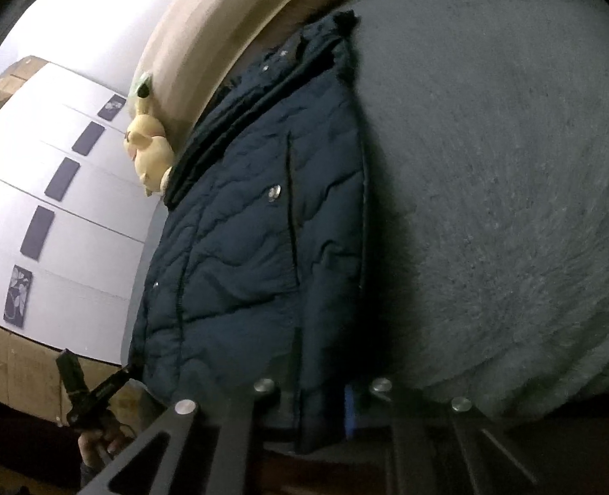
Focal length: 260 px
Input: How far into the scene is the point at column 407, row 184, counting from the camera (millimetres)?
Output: 139
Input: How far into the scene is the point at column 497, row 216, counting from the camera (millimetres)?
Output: 95
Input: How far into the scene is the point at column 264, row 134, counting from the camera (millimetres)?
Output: 273
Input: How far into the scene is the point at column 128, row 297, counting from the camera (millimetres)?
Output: 1275
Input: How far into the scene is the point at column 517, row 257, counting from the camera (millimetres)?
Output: 84
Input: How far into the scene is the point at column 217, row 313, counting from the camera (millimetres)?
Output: 207
